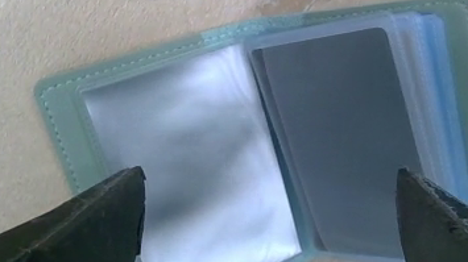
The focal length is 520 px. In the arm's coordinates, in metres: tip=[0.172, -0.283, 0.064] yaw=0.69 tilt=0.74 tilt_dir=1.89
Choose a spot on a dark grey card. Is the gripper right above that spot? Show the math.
Dark grey card: pixel (342, 144)
Going straight down, the gripper lands at: (234, 141)
Error right in the image ≈ 0.031 m
Error up in the image ≈ 0.004 m
Image right, in the arm's axes = (cos(yaw), sin(yaw)) = (cos(0.69), sin(0.69)) = (0.771, 0.637)
Image up, in the arm's axes = (-sin(yaw), cos(yaw)) = (-0.637, 0.771)
Move = error right * image right + error up * image up = 0.031 * (0.771, 0.637) + 0.004 * (-0.637, 0.771) = (0.021, 0.023) m
Target = tip + move = (0.172, -0.283) + (0.021, 0.023) = (0.193, -0.260) m
Distance to move = sqrt(0.021^2 + 0.023^2) = 0.031 m
Lined up (within 0.02 m)? 0.031 >= 0.02, so no
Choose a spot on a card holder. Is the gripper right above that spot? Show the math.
Card holder: pixel (71, 120)
Going straight down, the gripper lands at: (234, 141)
Error right in the image ≈ -0.056 m
Error up in the image ≈ 0.011 m
Image right, in the arm's axes = (cos(yaw), sin(yaw)) = (cos(0.69), sin(0.69)) = (0.771, 0.637)
Image up, in the arm's axes = (-sin(yaw), cos(yaw)) = (-0.637, 0.771)
Move = error right * image right + error up * image up = -0.056 * (0.771, 0.637) + 0.011 * (-0.637, 0.771) = (-0.050, -0.027) m
Target = tip + move = (0.172, -0.283) + (-0.050, -0.027) = (0.122, -0.310) m
Distance to move = sqrt((-0.050)^2 + (-0.027)^2) = 0.057 m
Lined up (within 0.02 m)? 0.057 >= 0.02, so no
